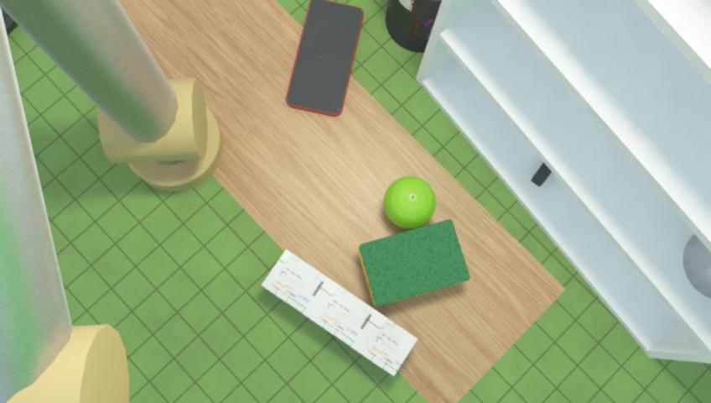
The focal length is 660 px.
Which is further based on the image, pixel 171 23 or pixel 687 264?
pixel 171 23

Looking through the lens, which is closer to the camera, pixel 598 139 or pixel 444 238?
pixel 598 139

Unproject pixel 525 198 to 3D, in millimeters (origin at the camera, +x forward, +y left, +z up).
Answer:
(781, -202, 4)

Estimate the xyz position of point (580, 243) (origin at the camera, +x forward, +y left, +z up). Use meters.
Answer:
(0.773, -0.265, -0.050)

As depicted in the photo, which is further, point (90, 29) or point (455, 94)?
point (455, 94)

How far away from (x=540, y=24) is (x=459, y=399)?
16.71 inches

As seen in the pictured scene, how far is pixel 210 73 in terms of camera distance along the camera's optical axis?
31.78 inches

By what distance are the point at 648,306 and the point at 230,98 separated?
0.554 meters

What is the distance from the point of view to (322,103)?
79.6 centimetres

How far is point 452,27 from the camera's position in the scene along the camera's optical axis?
67.6 cm

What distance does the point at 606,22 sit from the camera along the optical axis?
0.538m

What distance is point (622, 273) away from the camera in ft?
2.520

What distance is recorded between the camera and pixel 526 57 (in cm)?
67.2

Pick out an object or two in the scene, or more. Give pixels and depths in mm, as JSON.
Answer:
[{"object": "box", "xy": [339, 312], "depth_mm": 717}, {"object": "phone", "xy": [324, 57], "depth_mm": 808}, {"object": "sponge", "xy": [412, 263], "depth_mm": 731}]

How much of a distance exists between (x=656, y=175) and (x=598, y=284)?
0.280m

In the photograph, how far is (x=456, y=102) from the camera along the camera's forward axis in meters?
0.801

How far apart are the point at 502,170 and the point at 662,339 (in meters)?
0.265

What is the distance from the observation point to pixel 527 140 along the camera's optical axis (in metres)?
0.662
